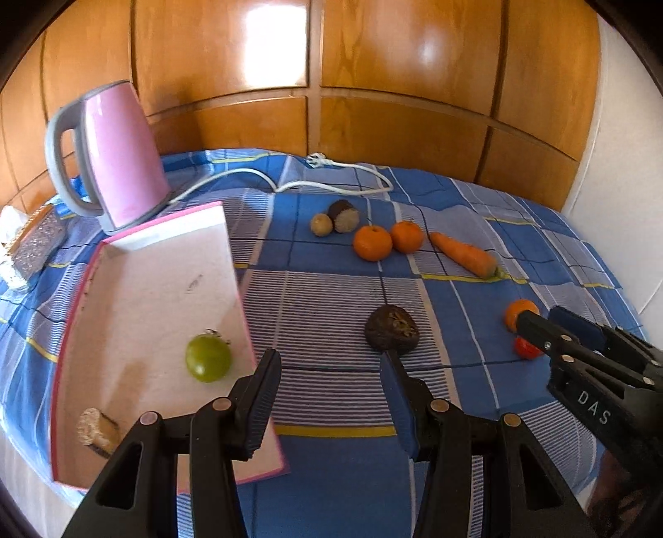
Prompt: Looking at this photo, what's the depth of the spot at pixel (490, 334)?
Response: Around 7.9 inches.

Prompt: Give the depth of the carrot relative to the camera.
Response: Around 10.4 inches.

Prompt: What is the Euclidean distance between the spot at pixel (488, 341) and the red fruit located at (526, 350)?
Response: Around 1.6 inches.

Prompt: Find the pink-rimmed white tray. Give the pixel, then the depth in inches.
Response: (137, 289), 8.5 inches

